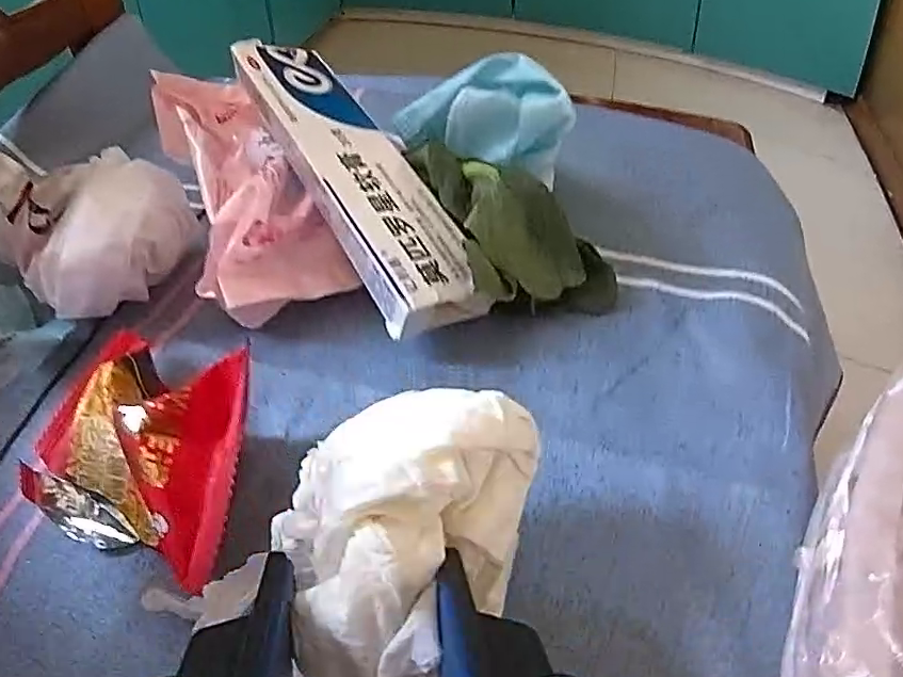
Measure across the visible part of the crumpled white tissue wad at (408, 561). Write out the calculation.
Real span ≈ 4.9 cm
Endpoints: (269, 527), (507, 585)
Span in the image = √((507 - 269)² + (585 - 527)²) = 245 px
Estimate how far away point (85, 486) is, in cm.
18.6
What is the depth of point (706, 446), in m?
0.180
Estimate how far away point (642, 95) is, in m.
1.145
